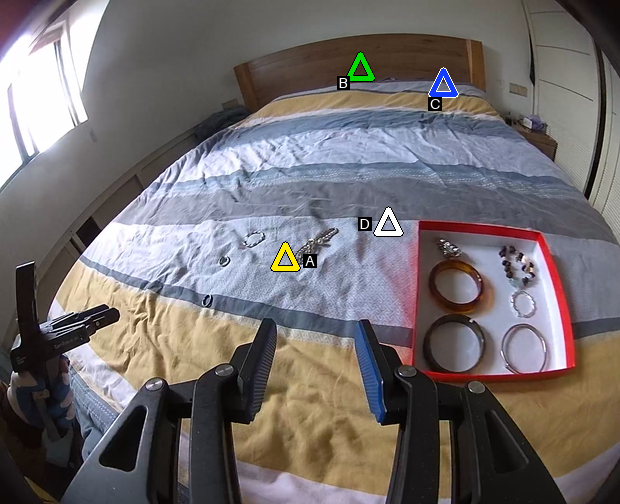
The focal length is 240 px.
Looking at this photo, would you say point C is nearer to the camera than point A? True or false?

False.

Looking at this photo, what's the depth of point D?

0.372 metres or so.

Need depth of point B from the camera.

About 1.197 metres from the camera.

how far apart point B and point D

The distance is about 1.534 metres.

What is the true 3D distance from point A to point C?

I'd say 1.544 metres.

